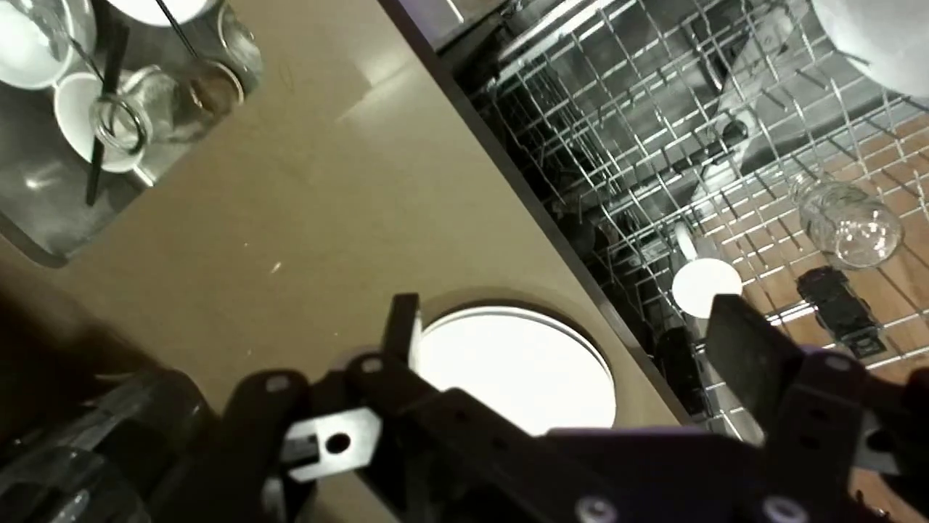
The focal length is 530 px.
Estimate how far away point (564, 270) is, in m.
0.447
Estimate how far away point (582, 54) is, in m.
0.660
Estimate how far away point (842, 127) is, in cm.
64.2
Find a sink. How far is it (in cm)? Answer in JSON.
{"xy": [43, 196], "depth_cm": 63.4}
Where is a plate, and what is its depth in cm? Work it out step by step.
Location: (520, 370)
Edges: (434, 320), (615, 408)
Span in the image = √((615 − 434)² + (408 − 320)²) = 201 px
Actual span ≈ 18.2 cm
Distance = focal length × actual span / span in the image = 530 × 18.2 / 201 = 48.0 cm
